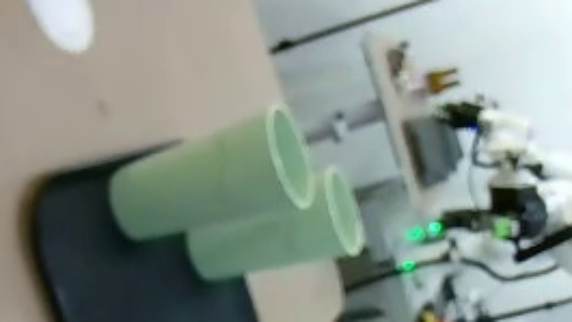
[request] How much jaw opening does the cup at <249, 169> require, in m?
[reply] ~0.069 metres
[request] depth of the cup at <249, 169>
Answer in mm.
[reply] ~611 millimetres
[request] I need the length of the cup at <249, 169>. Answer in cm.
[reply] ~17.6 centimetres
